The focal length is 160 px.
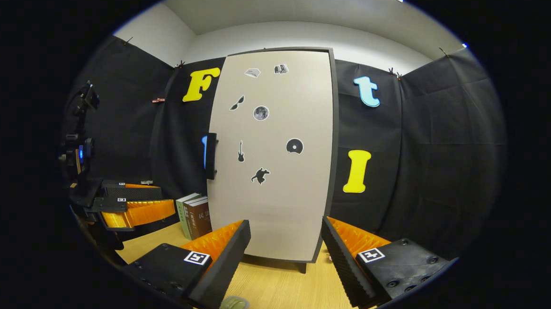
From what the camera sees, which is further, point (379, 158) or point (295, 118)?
point (379, 158)

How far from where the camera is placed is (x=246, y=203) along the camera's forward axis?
320 mm

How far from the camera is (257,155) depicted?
0.316 metres

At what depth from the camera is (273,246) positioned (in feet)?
1.010

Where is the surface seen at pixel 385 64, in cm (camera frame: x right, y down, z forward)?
(74.2, -70.8, 64.6)

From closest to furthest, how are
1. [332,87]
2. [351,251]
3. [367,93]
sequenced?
1. [351,251]
2. [332,87]
3. [367,93]

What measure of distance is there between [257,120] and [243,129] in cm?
3.8

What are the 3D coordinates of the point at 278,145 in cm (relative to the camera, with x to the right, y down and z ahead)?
(0.5, -2.0, 30.9)

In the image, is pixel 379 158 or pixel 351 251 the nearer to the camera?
pixel 351 251

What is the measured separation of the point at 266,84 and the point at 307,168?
235 millimetres

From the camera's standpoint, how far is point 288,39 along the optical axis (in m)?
0.808

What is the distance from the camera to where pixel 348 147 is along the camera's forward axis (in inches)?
27.03

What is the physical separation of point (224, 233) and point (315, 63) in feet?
1.310

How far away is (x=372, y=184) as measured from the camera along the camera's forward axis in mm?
679

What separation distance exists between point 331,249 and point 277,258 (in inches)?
12.38

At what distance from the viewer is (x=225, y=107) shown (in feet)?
1.087

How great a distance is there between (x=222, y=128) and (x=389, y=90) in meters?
0.956

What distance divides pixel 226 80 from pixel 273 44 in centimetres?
83.7

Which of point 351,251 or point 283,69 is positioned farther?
point 283,69

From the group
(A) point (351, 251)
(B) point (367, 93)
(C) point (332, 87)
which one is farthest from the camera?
(B) point (367, 93)

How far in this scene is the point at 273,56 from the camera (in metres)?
0.312

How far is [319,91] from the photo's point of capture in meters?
0.292

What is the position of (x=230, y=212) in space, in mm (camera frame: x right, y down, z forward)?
(-110, 158, 328)
